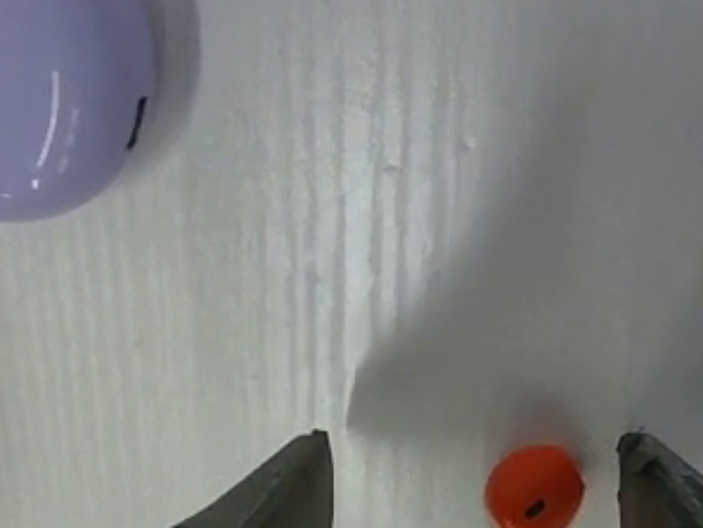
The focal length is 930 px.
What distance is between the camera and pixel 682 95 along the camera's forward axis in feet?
0.420

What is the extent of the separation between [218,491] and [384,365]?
43mm

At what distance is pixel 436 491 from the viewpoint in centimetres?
15.8

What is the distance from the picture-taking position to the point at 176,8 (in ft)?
0.491

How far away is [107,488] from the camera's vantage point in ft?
0.591

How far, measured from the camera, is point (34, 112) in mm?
141

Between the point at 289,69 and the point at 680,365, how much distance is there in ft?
0.247

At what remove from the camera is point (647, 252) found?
13.5cm

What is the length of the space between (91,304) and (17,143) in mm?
36

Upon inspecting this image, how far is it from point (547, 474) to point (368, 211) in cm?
5.2

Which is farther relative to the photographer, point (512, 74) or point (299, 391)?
point (299, 391)

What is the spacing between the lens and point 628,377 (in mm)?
141

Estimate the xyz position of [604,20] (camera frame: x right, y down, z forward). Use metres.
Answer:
(0.036, -0.034, 0.129)

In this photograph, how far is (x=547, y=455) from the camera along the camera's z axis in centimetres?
14.8

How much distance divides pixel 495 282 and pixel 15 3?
0.078 m

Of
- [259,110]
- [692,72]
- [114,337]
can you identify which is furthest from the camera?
[114,337]

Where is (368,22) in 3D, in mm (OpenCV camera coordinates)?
(3, -35, 140)

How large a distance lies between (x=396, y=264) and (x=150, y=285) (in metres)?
0.044

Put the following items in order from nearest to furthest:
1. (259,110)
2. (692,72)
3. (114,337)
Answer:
(692,72)
(259,110)
(114,337)

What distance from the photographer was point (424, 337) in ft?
0.494

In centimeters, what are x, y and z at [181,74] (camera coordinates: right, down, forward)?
(-2.6, -2.9, 15.2)

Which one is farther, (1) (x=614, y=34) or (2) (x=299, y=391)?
(2) (x=299, y=391)

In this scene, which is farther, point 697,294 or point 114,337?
point 114,337
